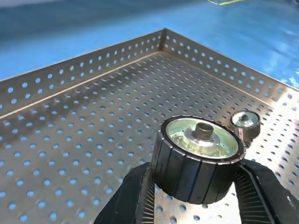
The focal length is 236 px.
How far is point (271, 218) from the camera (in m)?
0.062
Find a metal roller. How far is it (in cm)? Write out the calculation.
Location: (197, 157)
Endpoints: (155, 143), (234, 176)
Apparent size = √((234 - 155)² + (176 - 143)²) = 86 px
True size ≈ 3.3 cm
Distance from the camera = focal length × true size / apparent size = 236 × 3.3 / 86 = 9.1 cm
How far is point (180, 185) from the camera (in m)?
0.088
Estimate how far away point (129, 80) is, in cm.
32.1
